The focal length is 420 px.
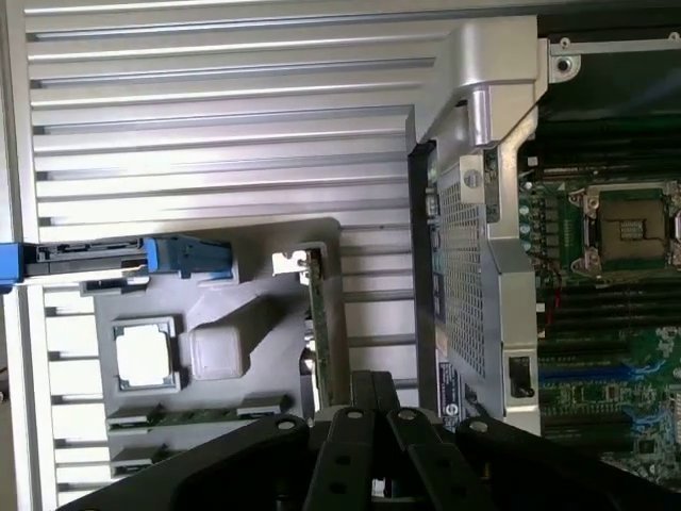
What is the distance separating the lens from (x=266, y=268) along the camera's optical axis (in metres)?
0.358

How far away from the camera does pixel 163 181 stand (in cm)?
36.8

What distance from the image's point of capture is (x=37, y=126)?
1.208 feet

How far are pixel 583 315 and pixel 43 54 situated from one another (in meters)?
0.517

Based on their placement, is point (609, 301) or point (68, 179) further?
point (68, 179)

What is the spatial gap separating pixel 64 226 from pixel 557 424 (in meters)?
0.460

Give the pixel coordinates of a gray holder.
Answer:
(265, 331)

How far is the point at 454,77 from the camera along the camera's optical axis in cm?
20.4

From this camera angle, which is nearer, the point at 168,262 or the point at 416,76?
the point at 168,262

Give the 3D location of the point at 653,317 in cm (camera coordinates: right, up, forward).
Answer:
(26.1, -4.8, 34.3)

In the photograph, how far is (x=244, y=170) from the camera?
0.366 meters

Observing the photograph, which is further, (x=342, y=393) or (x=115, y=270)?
(x=342, y=393)

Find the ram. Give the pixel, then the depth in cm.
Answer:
[196, 413], 35.6 cm

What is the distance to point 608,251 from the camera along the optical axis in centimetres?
34.2

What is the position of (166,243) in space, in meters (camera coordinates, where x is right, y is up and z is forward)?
(-0.086, 0.009, 0.207)

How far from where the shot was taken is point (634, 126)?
0.339 m

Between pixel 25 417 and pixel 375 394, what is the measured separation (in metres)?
0.393

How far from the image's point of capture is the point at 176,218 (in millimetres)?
367

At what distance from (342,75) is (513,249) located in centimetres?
23.6
